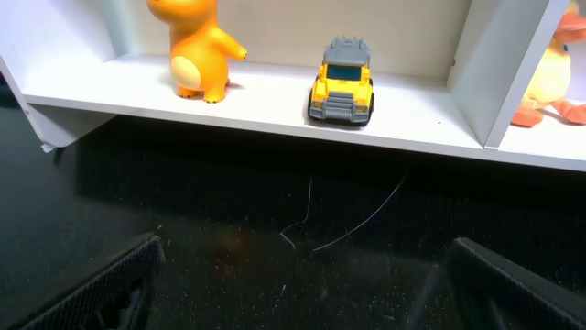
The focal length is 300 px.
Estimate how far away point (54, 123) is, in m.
0.41
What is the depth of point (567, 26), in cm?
28.1
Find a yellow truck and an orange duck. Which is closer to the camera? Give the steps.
Yellow truck: at (343, 81), depth ≈ 26.8 cm
Orange duck: at (197, 46), depth ≈ 30.7 cm
Compare the depths: 26.8 < 30.7
Answer: yellow truck
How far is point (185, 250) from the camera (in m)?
0.28
